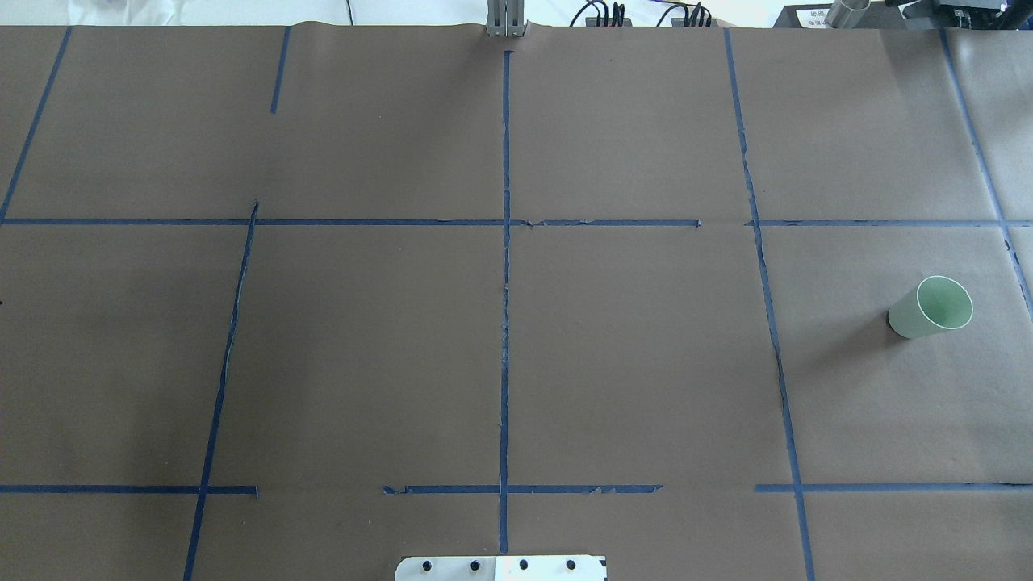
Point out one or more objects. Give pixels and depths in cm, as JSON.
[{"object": "metal cup", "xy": [845, 14], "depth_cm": 107.5}, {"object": "aluminium frame post", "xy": [505, 18], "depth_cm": 99.4}]
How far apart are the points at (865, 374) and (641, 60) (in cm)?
63.9
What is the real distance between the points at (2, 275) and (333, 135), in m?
0.540
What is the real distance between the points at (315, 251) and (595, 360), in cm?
46.4
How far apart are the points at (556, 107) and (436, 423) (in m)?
0.570
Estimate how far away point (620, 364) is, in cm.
81.7
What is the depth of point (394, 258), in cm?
87.0
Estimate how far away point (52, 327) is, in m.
0.827
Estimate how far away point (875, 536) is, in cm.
74.0
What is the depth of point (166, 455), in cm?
76.4
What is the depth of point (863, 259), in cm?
87.8
